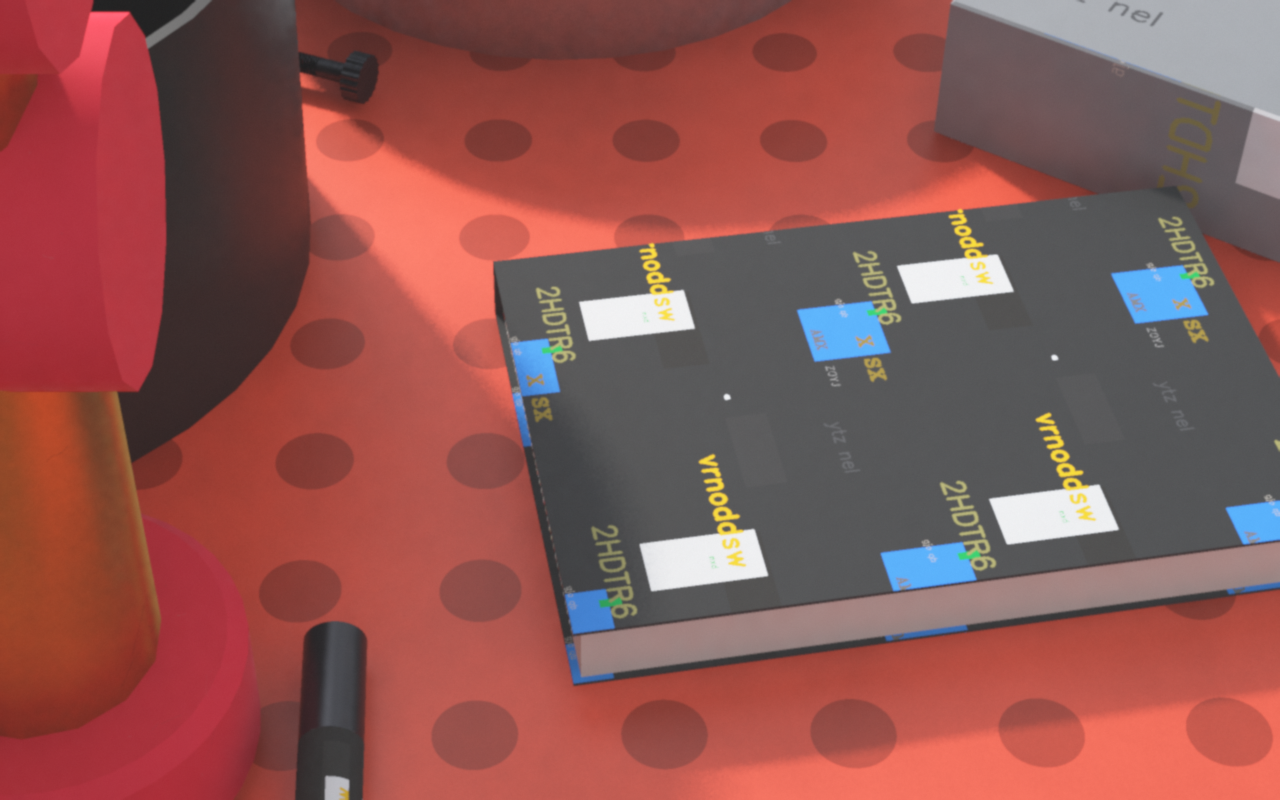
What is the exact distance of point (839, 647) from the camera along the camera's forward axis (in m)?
0.543

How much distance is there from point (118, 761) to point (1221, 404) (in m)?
0.274

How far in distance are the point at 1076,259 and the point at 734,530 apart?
0.132 meters

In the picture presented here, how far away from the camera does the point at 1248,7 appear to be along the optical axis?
0.647 metres

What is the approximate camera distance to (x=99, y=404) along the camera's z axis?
43.9cm

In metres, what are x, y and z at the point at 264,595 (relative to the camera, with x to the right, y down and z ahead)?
(-0.087, 0.045, 0.552)

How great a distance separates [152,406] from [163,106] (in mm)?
85

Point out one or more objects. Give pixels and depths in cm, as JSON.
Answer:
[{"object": "battery", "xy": [332, 713], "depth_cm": 51.0}]

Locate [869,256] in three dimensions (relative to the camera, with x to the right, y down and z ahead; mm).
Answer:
(59, -37, 612)

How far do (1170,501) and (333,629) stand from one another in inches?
7.66

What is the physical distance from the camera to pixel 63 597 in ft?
1.494

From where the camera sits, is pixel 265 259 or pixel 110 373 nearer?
pixel 110 373

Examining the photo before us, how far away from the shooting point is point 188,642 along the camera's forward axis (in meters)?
0.497

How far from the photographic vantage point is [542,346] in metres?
0.586

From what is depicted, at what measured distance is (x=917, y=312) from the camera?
0.597 m

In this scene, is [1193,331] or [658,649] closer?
[658,649]

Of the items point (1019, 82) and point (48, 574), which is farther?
point (1019, 82)

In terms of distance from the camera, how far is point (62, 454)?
1.421 ft
